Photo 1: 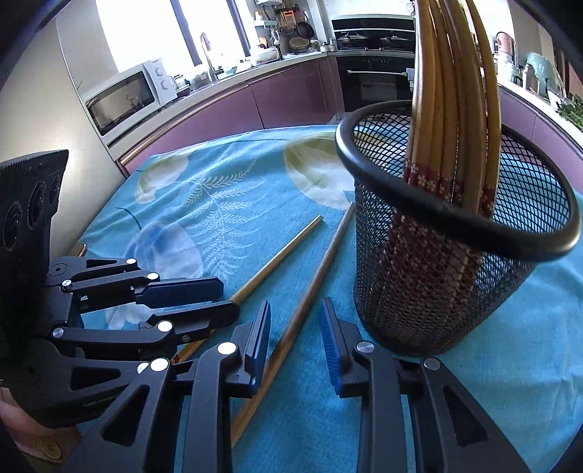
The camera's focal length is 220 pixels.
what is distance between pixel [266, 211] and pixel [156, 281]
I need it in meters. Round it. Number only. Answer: 0.11
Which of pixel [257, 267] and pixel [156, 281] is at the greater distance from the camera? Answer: pixel [257, 267]
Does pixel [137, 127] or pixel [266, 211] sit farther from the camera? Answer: pixel [137, 127]
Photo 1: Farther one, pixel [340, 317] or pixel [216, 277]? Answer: pixel [216, 277]
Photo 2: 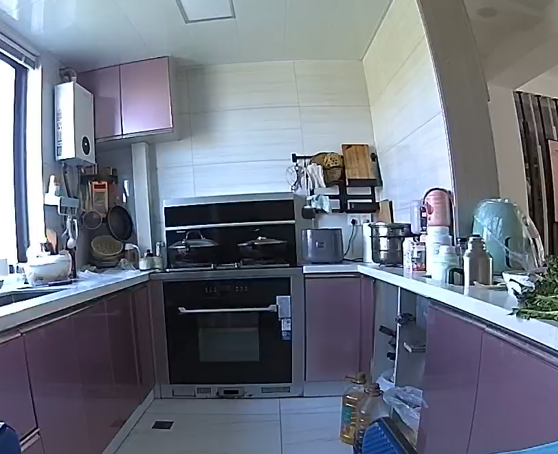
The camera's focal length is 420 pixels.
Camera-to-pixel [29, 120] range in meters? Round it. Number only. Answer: 2.24
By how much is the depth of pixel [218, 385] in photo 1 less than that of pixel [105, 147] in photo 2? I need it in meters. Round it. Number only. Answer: 2.88
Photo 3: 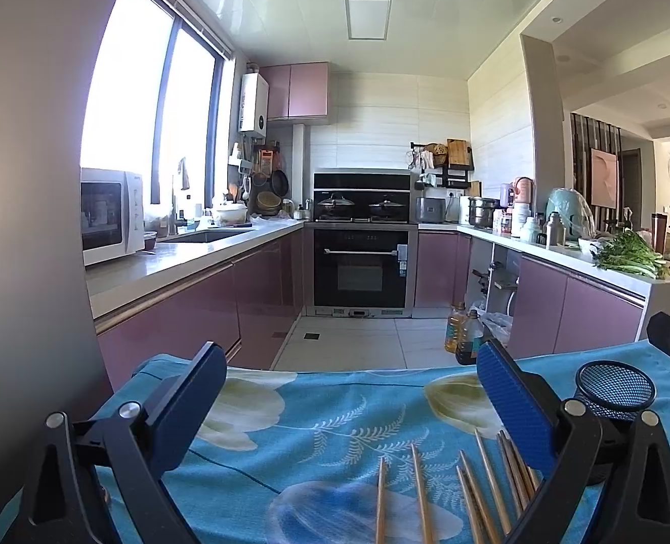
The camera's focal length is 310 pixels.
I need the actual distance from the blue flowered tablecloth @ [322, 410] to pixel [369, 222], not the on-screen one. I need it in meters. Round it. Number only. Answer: 2.27
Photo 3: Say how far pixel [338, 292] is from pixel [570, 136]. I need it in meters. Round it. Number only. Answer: 3.25
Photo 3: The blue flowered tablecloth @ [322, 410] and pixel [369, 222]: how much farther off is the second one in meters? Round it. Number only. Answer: 2.18
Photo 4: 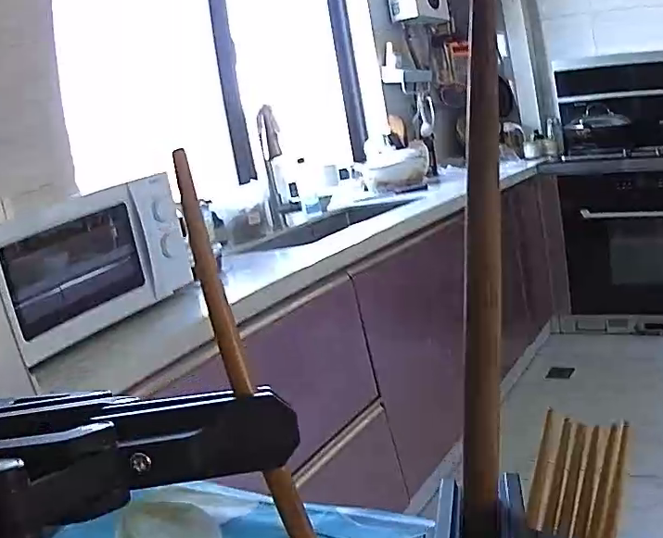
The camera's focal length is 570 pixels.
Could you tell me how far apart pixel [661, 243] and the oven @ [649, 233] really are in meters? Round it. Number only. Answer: 0.07
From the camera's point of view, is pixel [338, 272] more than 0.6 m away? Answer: yep
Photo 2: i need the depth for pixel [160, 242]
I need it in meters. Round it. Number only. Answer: 2.96
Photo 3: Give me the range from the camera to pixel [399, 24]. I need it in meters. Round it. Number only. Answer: 1.70
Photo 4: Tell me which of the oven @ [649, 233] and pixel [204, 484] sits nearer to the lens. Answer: pixel [204, 484]
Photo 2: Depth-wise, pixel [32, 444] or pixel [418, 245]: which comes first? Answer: pixel [32, 444]
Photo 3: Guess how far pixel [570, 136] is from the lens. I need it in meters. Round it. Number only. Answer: 2.64
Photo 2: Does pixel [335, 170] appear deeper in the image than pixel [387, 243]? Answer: yep
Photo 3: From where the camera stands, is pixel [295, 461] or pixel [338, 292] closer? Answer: pixel [295, 461]
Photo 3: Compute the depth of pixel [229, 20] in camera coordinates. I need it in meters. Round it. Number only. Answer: 1.59
